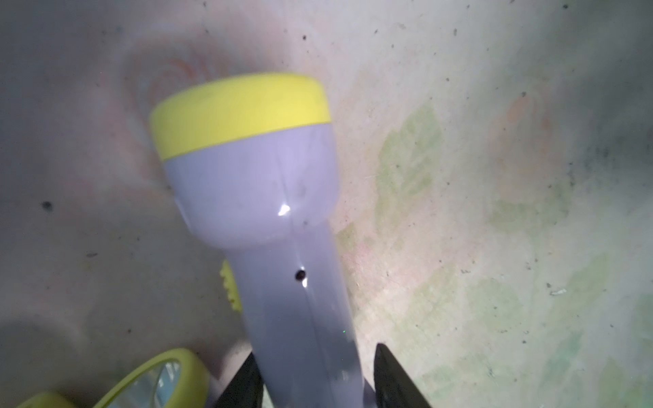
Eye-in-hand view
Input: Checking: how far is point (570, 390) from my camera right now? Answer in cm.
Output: ~15.4cm
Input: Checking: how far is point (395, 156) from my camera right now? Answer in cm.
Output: ~9.7cm
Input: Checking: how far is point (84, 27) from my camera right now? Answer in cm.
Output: ~7.0cm
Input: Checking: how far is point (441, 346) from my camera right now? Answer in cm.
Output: ~12.4cm
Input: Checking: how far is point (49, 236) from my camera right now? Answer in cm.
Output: ~7.9cm
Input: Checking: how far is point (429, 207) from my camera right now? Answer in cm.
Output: ~10.5cm
